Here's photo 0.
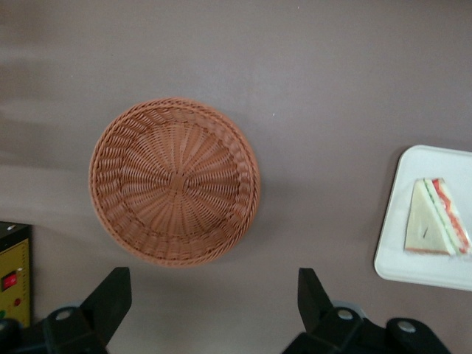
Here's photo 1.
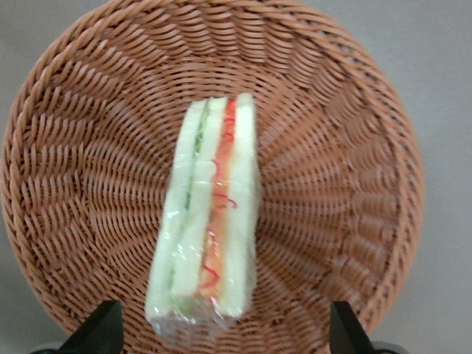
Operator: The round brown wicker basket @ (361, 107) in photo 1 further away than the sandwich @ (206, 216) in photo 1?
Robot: yes
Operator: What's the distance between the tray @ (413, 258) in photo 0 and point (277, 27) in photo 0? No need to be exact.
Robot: Roughly 50 cm in a straight line.
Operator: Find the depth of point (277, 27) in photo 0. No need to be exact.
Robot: Approximately 49 cm.
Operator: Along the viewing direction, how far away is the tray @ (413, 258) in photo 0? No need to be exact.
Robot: I'd estimate 56 cm.
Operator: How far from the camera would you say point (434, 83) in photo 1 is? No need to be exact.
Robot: 26 cm from the camera.
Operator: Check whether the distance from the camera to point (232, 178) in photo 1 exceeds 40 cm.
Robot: no
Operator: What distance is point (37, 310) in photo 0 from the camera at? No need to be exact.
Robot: 59 cm or so.
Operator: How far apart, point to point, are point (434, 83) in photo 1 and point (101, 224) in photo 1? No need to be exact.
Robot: 29 cm or so.
